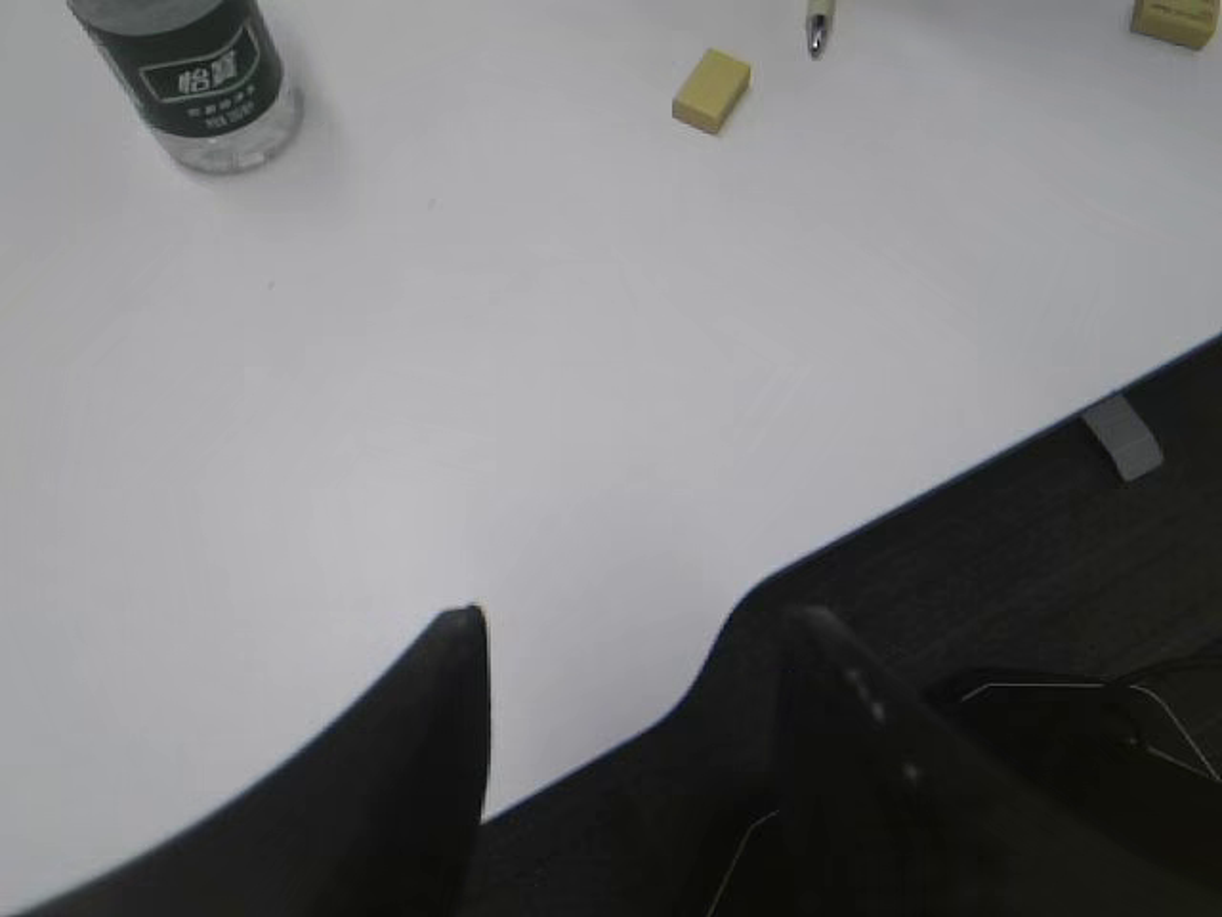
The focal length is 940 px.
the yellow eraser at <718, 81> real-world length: 3.4 cm
